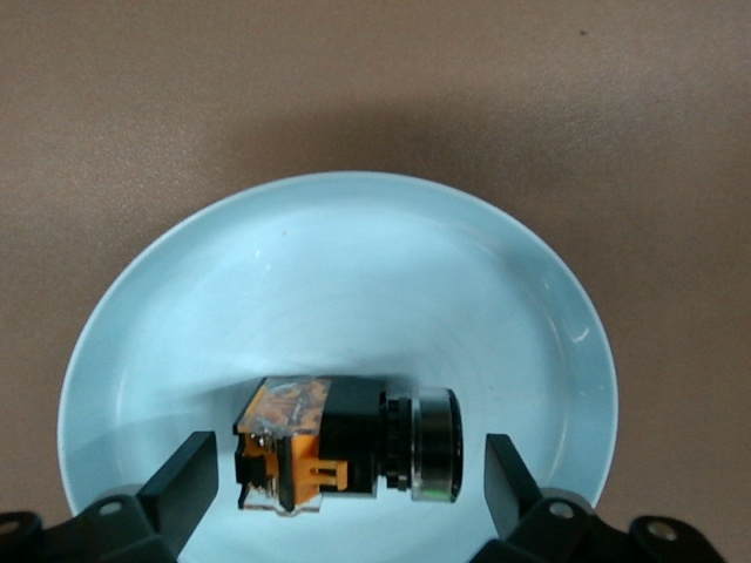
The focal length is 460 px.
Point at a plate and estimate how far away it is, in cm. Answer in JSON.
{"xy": [335, 272], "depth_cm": 14.9}
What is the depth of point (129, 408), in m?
0.15
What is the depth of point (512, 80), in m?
0.15
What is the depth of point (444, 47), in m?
0.14
